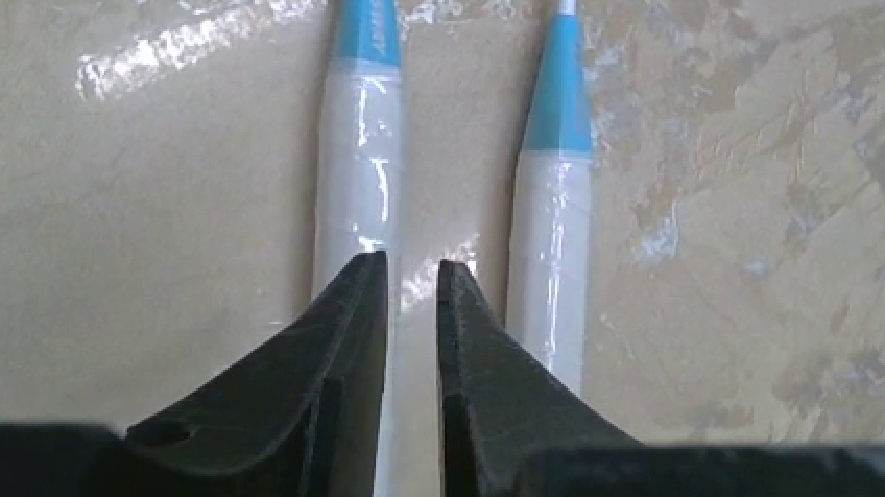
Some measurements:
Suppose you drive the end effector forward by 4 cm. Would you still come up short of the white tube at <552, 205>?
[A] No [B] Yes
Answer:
[B] Yes
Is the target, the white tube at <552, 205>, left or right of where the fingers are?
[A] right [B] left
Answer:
[A] right
